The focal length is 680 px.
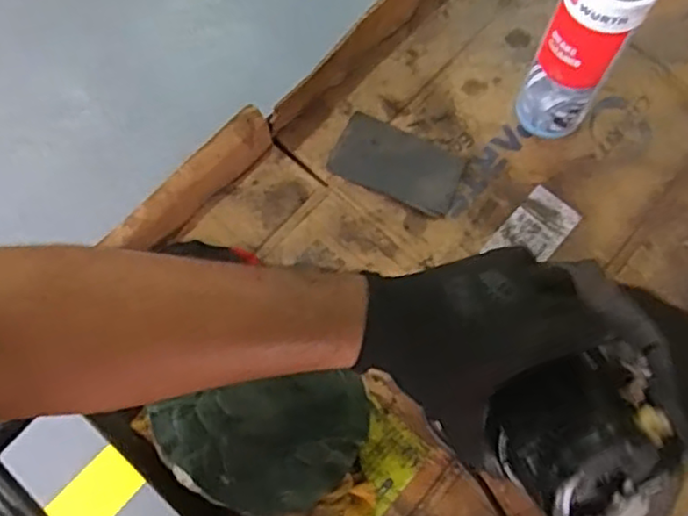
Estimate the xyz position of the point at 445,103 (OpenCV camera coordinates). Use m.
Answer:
(0.101, -0.153, 0.680)

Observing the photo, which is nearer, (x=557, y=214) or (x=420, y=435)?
(x=420, y=435)

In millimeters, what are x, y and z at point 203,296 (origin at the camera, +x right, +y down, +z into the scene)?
(-76, 21, 369)

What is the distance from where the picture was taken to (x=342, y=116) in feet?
2.167

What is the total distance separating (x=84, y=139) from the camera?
170.0cm

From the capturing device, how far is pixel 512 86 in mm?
688

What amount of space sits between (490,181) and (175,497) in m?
0.392

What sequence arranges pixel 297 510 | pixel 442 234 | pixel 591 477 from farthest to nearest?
pixel 442 234 → pixel 297 510 → pixel 591 477

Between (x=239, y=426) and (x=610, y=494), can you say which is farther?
(x=239, y=426)

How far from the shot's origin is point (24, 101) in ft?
5.721

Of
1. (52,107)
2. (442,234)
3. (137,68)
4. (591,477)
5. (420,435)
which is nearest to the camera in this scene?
(591,477)

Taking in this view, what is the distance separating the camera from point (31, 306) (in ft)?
1.052

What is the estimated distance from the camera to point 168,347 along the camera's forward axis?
358 mm

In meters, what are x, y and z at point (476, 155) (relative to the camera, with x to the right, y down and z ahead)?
(0.128, -0.098, 0.657)

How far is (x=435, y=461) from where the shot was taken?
0.550 metres

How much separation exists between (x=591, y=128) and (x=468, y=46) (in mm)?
149

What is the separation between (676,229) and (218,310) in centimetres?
46.4

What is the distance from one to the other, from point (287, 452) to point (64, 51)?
5.336 feet

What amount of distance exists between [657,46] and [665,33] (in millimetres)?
18

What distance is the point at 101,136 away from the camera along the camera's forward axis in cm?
170.1

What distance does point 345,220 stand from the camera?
625mm

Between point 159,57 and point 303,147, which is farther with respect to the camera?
point 159,57

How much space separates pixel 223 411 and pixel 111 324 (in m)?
0.206
